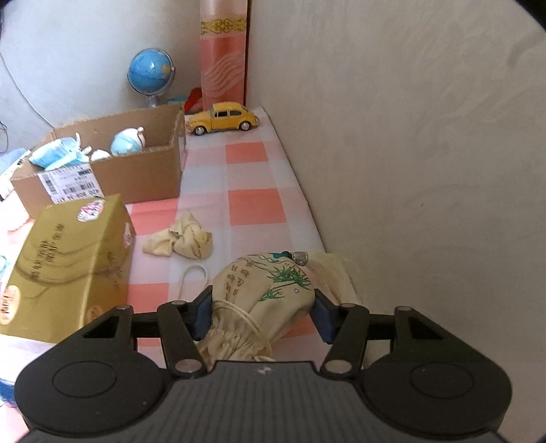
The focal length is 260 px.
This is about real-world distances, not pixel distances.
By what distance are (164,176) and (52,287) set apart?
0.518 feet

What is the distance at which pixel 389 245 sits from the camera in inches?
5.57

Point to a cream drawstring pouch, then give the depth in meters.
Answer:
(262, 296), 0.128 meters

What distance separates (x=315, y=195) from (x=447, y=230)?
170 millimetres

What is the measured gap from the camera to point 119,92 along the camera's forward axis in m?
0.955

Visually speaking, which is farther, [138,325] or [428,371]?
[138,325]

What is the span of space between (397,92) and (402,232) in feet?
0.263

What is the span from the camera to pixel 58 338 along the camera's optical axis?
95 mm

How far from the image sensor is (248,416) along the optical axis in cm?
4.5

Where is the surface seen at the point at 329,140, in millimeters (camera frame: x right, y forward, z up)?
(57, 210, 82)

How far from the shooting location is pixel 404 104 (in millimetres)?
110

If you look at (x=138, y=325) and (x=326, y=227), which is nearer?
(x=138, y=325)

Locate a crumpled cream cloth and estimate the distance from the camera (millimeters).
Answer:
(180,240), 200 millimeters

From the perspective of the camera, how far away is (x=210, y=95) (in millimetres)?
726

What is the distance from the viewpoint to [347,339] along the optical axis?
2.93 inches

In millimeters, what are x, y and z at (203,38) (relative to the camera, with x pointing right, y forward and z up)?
(-188, 586, 589)

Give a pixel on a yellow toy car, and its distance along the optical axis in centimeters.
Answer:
[222, 117], 36.9 centimeters

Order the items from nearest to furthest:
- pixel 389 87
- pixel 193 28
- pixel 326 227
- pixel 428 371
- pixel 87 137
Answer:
pixel 428 371, pixel 389 87, pixel 326 227, pixel 87 137, pixel 193 28

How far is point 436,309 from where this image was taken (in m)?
0.102

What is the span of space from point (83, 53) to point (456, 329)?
1472mm
